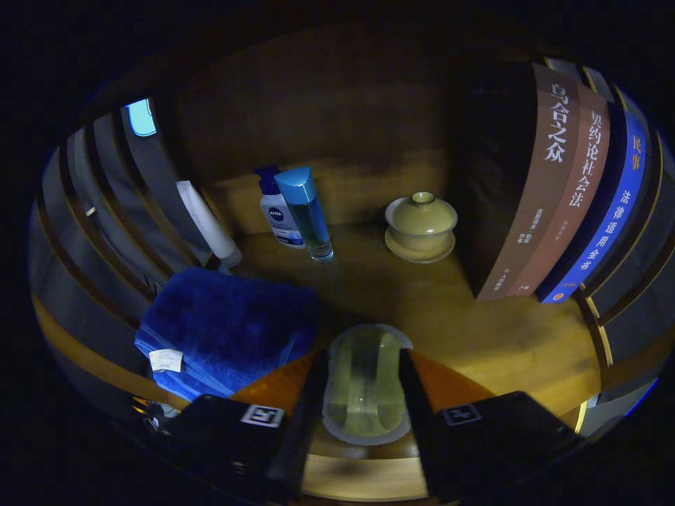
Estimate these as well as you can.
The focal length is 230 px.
1. The point at [532, 280] to the blue cap @ [296, 185], how far? Tell me briefly.
Best guess: 26.6 cm.
2. please estimate depth for the white pump bottle
Tell me briefly.
It's about 28.8 cm away.
3. For this image, determine the depth of the point at [440, 166]. Tell me briefly.
Roughly 25.9 cm.
4. 38 cm — is the point at [370, 161] closer than that to the camera? Reply YES or NO.
YES
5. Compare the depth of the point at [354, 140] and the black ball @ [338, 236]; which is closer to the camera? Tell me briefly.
No black ball in view, so I can't say.
6. In terms of distance to the camera, which is greater: the point at [505, 167] or the folded blue towel @ [230, 327]? Tell me briefly.
The folded blue towel @ [230, 327].
7. Is the camera more than 10 cm away from the wooden tabletop @ [486, 331]? Reply YES or NO.
YES
